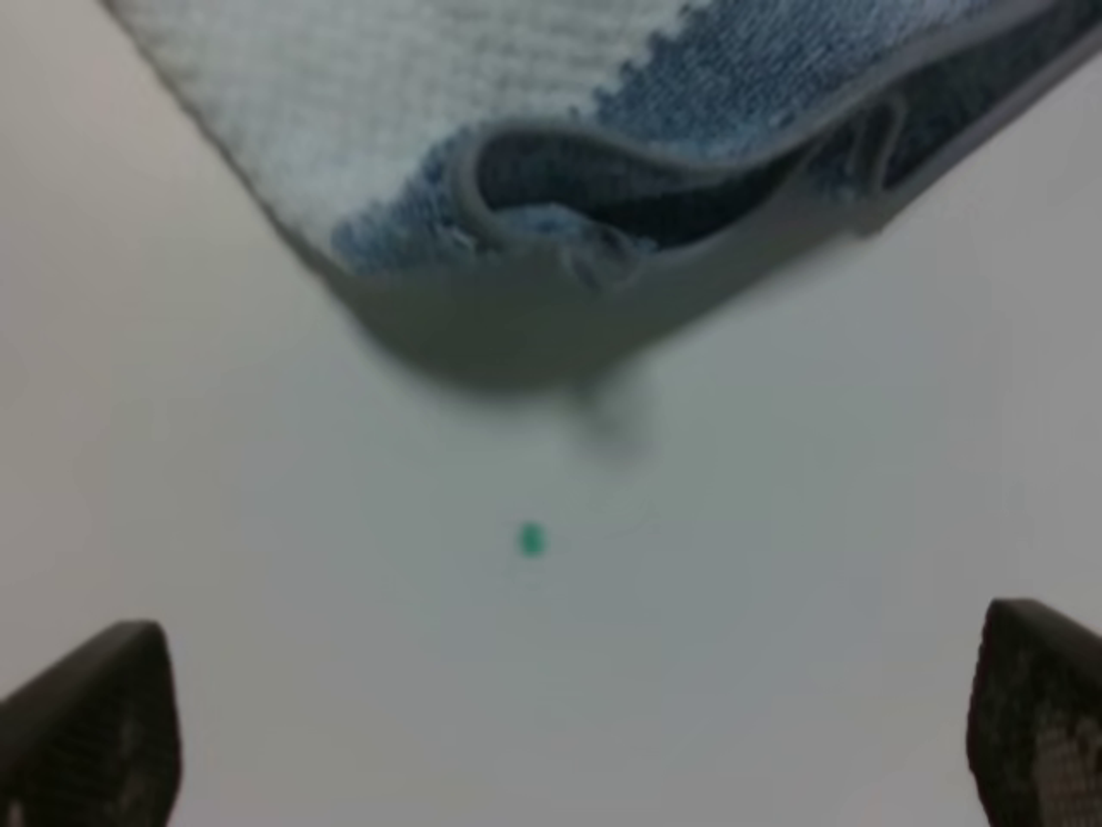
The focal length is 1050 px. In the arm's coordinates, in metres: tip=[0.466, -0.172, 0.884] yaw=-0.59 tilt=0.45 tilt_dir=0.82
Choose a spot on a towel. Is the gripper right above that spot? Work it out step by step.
Towel: at (591, 145)
Where the gripper would land: (502, 567)
Gap right in the image ≈ 0.015 m
Gap up in the image ≈ 0.091 m
Image right, in the arm's axes = (cos(yaw), sin(yaw)) = (cos(-0.59), sin(-0.59)) = (0.831, -0.556)
Image up, in the arm's axes = (-sin(yaw), cos(yaw)) = (0.556, 0.831)
Move = gap right * image right + gap up * image up = 0.015 * (0.831, -0.556) + 0.091 * (0.556, 0.831) = (0.063, 0.067) m
Goal = tip + move = (0.466, -0.172) + (0.063, 0.067) = (0.529, -0.105) m
Length of the move = sqrt(0.063^2 + 0.067^2) = 0.092 m
Lined up (within 0.02 m)? 0.092 >= 0.02, so no
